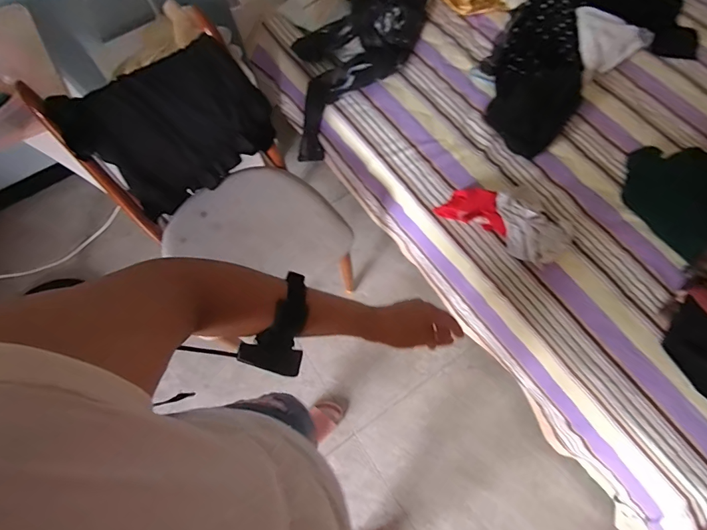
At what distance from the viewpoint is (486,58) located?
1.32 metres

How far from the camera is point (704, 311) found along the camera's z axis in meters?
0.88

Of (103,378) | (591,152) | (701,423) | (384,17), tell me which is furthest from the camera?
(384,17)

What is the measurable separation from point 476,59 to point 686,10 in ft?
2.54

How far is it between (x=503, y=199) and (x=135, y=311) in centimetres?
96.5

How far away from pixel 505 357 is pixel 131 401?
1145 millimetres

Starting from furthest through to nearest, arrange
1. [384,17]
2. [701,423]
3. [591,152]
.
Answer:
[384,17]
[591,152]
[701,423]

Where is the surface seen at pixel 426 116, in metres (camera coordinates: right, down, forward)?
(0.237, -0.474, 1.256)

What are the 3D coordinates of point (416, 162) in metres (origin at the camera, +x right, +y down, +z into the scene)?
(0.195, -0.312, 1.199)

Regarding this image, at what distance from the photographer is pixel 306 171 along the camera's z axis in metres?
1.73

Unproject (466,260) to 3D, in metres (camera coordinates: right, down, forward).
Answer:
(0.331, -0.015, 1.139)

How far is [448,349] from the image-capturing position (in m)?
1.37

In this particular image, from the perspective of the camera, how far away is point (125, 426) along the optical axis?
207 millimetres

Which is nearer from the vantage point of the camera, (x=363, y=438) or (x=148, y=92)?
(x=148, y=92)

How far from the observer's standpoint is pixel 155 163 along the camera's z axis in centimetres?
104.2

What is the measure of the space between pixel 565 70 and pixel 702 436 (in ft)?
3.28

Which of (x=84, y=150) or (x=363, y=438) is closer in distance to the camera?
(x=84, y=150)

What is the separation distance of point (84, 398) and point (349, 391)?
123.0cm

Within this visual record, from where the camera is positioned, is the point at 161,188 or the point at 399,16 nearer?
the point at 161,188

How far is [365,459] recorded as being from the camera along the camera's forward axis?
129.8 centimetres

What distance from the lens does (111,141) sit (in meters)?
0.96

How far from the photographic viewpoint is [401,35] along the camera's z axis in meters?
1.32

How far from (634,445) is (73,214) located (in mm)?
2116
